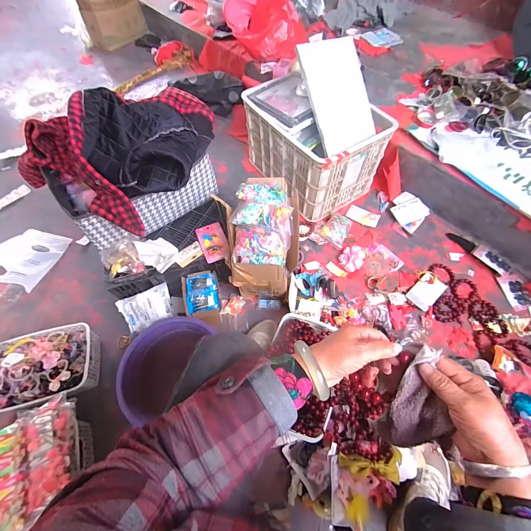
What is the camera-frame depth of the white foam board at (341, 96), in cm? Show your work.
Edges: (321, 40), (352, 147)
Physical size parallel to the image plane ≈ 38.1 cm
Size in the image = √((352 - 321)² + (147 - 40)²) = 111 px
Focal length ≈ 270 px
Depth = focal length · physical size / size in the image = 270 · 38.1 / 111 = 92.7 cm
